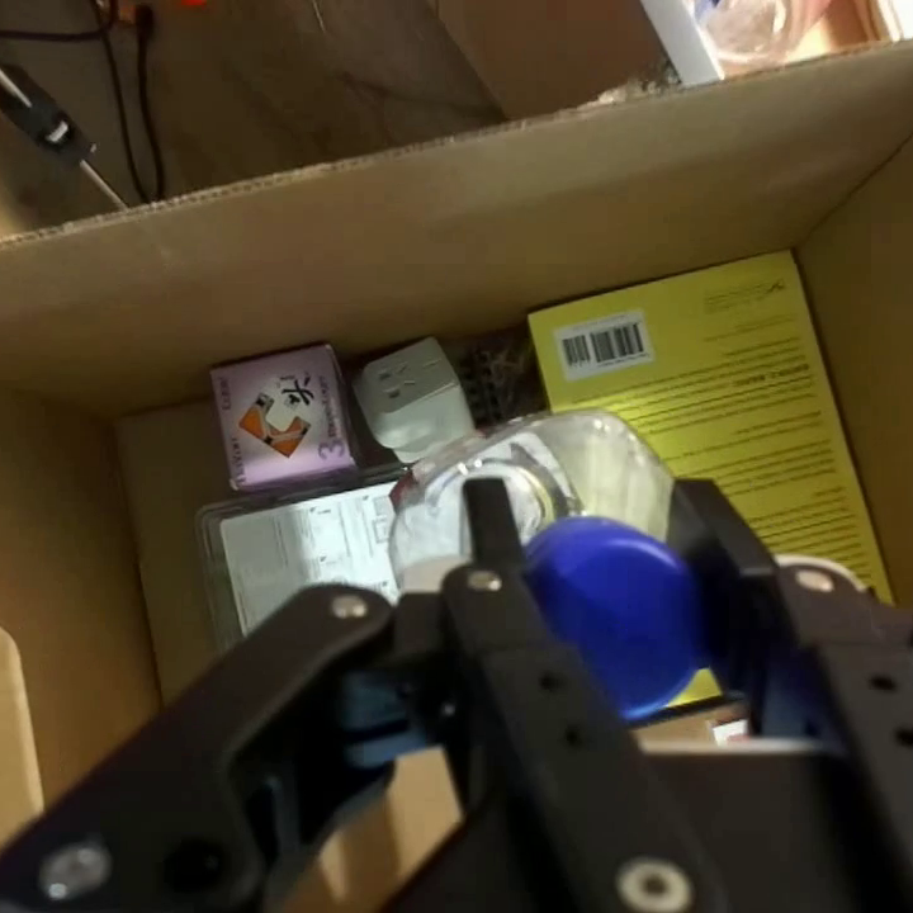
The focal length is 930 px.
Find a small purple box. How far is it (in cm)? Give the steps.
Location: (285, 419)
Edges: (270, 356), (295, 479)
Size in pixels = √((295 − 270)² + (479 − 356)²) = 126 px
Physical size ≈ 6.2 cm
Depth = focal length × physical size ÷ size in pixels = 930 × 6.2 ÷ 126 = 45.8 cm
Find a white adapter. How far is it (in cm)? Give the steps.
Location: (411, 396)
Edges: (366, 424), (460, 381)
Size in pixels = √((460 − 366)² + (424 − 381)²) = 103 px
Physical size ≈ 5.1 cm
Depth = focal length × physical size ÷ size in pixels = 930 × 5.1 ÷ 103 = 46.0 cm
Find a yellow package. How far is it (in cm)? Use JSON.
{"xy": [715, 367], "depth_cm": 47.2}
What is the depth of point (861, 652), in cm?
10.5
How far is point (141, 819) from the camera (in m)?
0.084
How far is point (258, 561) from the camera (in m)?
0.490
